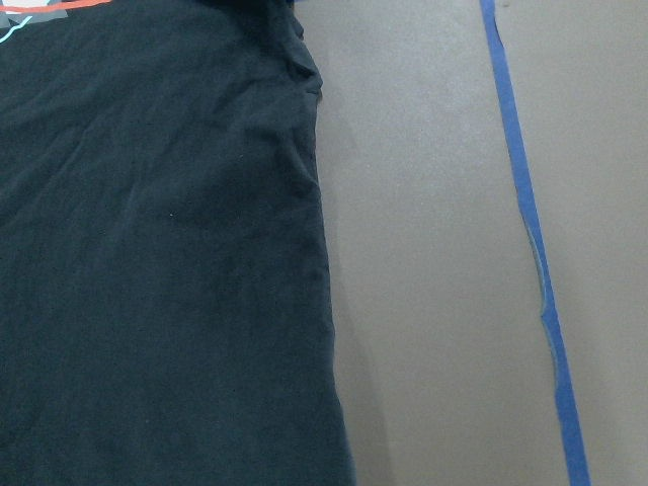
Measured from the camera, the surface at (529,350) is 26 centimeters away.
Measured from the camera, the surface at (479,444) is 24 centimeters away.
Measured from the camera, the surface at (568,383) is 25 centimeters away.
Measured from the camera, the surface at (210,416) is 27 centimeters away.
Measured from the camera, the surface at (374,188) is 30 centimeters away.
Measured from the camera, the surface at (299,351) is 26 centimeters away.
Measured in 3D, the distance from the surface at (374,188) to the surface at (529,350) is 13 centimeters.
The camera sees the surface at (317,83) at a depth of 32 centimeters.
